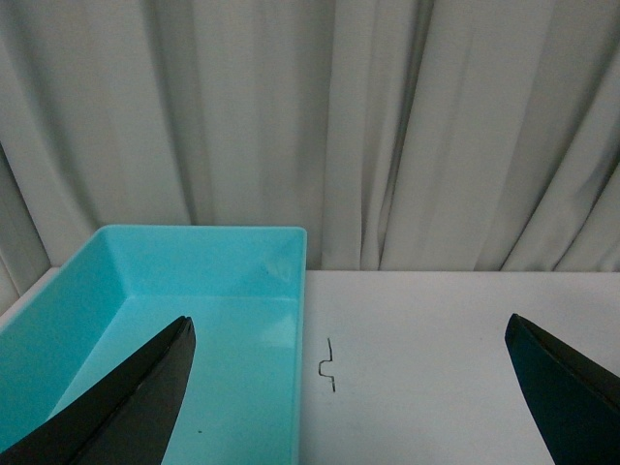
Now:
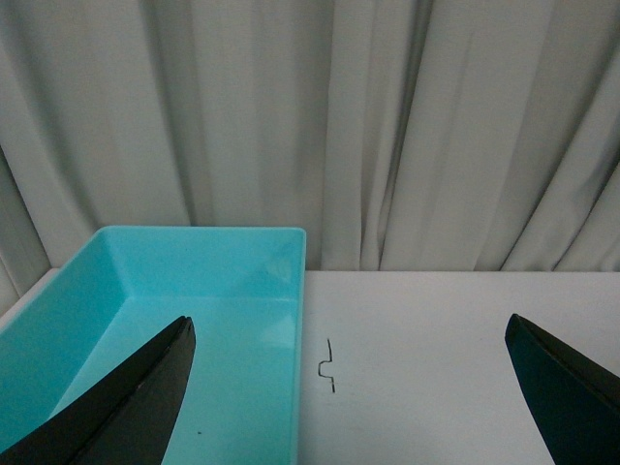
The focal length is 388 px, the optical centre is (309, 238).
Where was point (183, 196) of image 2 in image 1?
[183, 195]
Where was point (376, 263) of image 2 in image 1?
[376, 263]
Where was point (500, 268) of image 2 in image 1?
[500, 268]
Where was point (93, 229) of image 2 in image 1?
[93, 228]
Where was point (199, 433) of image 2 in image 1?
[199, 432]
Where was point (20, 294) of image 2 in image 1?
[20, 292]
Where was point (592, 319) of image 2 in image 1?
[592, 319]
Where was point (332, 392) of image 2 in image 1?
[333, 392]
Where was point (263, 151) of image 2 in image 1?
[263, 151]
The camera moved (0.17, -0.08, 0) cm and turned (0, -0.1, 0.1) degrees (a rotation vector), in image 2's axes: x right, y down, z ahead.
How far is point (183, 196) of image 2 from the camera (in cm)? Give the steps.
Same point in image 1: (183, 195)
Lens distortion: small
Corrected for the turn = (183, 195) rotated by (0, 0.1, -0.1) degrees = (184, 195)
Disparity in x = 184 - 183 = 1 px, too small to triangulate
Depth ≈ 47.5 cm
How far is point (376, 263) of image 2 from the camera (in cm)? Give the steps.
Same point in image 1: (376, 263)
Lens distortion: small
Corrected for the turn = (376, 263) rotated by (0, 0.1, -0.1) degrees = (377, 263)
Disparity in x = 377 - 376 = 1 px, too small to triangulate
Depth ≈ 54.6 cm
